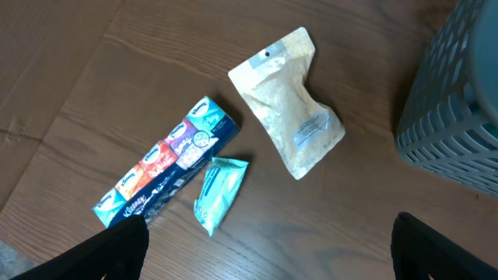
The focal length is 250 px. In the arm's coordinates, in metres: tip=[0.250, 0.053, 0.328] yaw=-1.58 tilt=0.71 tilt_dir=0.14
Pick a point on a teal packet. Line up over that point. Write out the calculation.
Teal packet: pixel (226, 171)
Going straight down, the gripper lands at: (275, 208)
Error right in the image ≈ -0.076 m
Error up in the image ≈ 0.057 m
Image right, in the arm's axes = (cos(yaw), sin(yaw)) = (cos(-1.58), sin(-1.58)) = (-0.009, -1.000)
Image up, in the arm's axes = (-sin(yaw), cos(yaw)) = (1.000, -0.009)
Move = error right * image right + error up * image up = -0.076 * (-0.009, -1.000) + 0.057 * (1.000, -0.009) = (0.058, 0.075) m
New position = tip + move = (0.250, 0.053) + (0.058, 0.075) = (0.308, 0.128) m
Length of the move = sqrt(0.058^2 + 0.075^2) = 0.095 m
Lined up before moving (within 0.02 m)? 0.095 >= 0.02, so no
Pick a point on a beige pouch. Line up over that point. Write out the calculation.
Beige pouch: pixel (301, 123)
Going straight down, the gripper lands at: (275, 208)
Error right in the image ≈ 0.045 m
Error up in the image ≈ 0.133 m
Image right, in the arm's axes = (cos(yaw), sin(yaw)) = (cos(-1.58), sin(-1.58)) = (-0.009, -1.000)
Image up, in the arm's axes = (-sin(yaw), cos(yaw)) = (1.000, -0.009)
Move = error right * image right + error up * image up = 0.045 * (-0.009, -1.000) + 0.133 * (1.000, -0.009) = (0.133, -0.046) m
New position = tip + move = (0.250, 0.053) + (0.133, -0.046) = (0.383, 0.007) m
Length of the move = sqrt(0.133^2 + (-0.046)^2) = 0.141 m
Lined up before moving (within 0.02 m)? 0.141 >= 0.02, so no
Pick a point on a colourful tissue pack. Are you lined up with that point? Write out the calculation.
Colourful tissue pack: pixel (177, 158)
Going straight down, the gripper lands at: (275, 208)
Error right in the image ≈ -0.154 m
Error up in the image ≈ 0.078 m
Image right, in the arm's axes = (cos(yaw), sin(yaw)) = (cos(-1.58), sin(-1.58)) = (-0.009, -1.000)
Image up, in the arm's axes = (-sin(yaw), cos(yaw)) = (1.000, -0.009)
Move = error right * image right + error up * image up = -0.154 * (-0.009, -1.000) + 0.078 * (1.000, -0.009) = (0.079, 0.153) m
New position = tip + move = (0.250, 0.053) + (0.079, 0.153) = (0.329, 0.206) m
Length of the move = sqrt(0.079^2 + 0.153^2) = 0.172 m
Lined up (within 0.02 m)? 0.172 >= 0.02, so no
